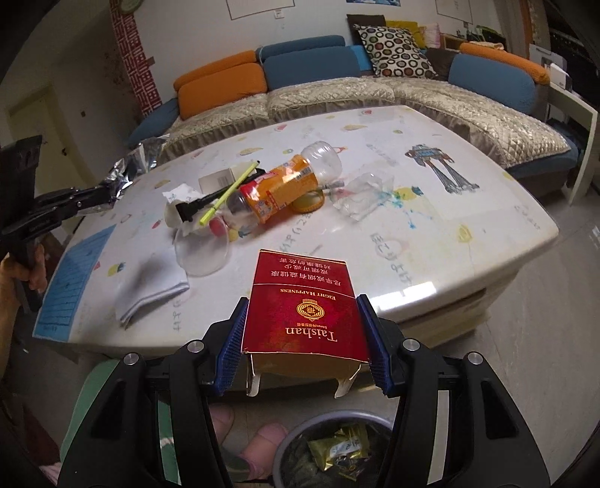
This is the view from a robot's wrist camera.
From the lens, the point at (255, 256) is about 12.3 inches away.
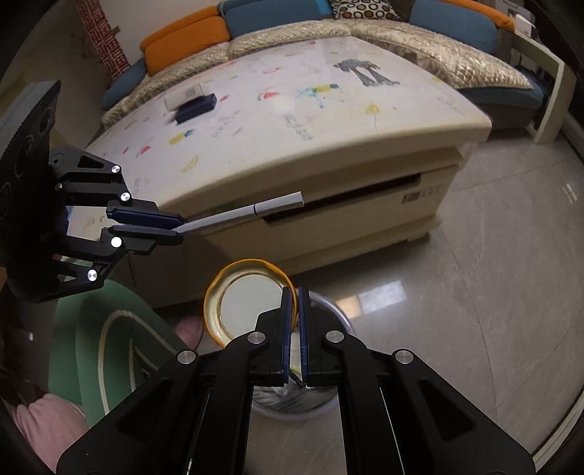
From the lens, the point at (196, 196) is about 10.8 inches away.
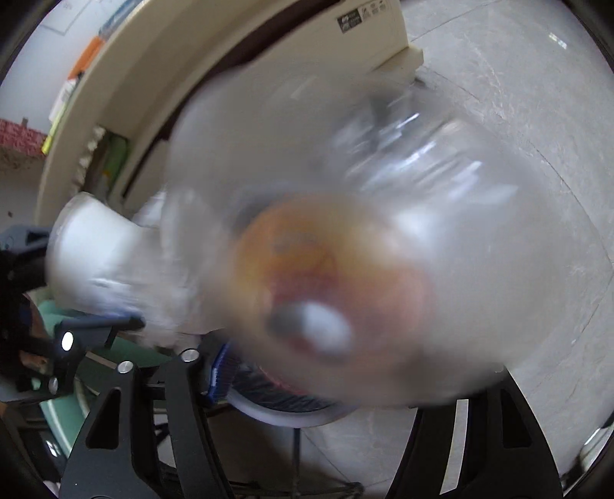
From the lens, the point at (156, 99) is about 7.2 inches away.
